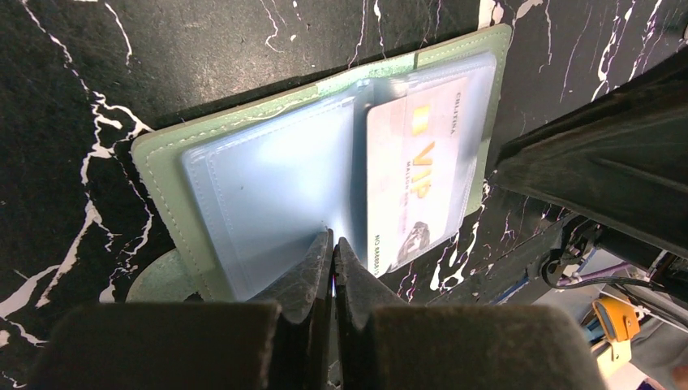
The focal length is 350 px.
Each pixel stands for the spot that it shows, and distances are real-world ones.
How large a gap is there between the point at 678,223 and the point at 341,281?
135mm

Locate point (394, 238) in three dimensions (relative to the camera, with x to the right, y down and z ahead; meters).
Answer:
(0.027, 0.019, 0.167)

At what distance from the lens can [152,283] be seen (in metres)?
0.12

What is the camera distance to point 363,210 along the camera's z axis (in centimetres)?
15.9

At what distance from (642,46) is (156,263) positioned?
0.34 m

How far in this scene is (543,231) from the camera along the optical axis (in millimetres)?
321

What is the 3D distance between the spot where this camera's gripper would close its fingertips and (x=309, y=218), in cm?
1.7

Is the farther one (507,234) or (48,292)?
(507,234)

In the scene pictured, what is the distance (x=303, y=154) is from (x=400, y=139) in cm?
4.0

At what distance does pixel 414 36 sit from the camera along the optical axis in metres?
0.13

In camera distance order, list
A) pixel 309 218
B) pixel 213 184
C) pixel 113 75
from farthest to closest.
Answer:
1. pixel 309 218
2. pixel 213 184
3. pixel 113 75

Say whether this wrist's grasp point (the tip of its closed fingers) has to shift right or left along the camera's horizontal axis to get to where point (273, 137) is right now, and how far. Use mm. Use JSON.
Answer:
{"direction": "left", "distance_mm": 19}

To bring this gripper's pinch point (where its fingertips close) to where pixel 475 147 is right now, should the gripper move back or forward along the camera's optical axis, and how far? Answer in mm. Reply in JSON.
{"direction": "forward", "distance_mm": 26}

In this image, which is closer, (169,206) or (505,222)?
(169,206)

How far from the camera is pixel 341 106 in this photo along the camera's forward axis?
0.408 feet

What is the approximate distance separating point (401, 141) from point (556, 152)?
62 millimetres

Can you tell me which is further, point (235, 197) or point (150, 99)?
point (235, 197)

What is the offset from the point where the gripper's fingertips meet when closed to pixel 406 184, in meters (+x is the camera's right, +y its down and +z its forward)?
(0.032, -0.024, 0.004)

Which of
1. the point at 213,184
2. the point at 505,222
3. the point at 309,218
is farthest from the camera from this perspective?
the point at 505,222

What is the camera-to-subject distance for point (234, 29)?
3.83 inches

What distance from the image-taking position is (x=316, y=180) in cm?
13.3

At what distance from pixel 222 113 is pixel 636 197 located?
156 millimetres

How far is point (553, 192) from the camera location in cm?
14.8

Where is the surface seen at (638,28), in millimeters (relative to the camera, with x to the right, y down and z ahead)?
(205, -115, 236)

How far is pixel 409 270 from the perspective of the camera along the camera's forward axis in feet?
0.70

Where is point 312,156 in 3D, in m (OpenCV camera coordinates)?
(-0.009, -0.015, 0.126)
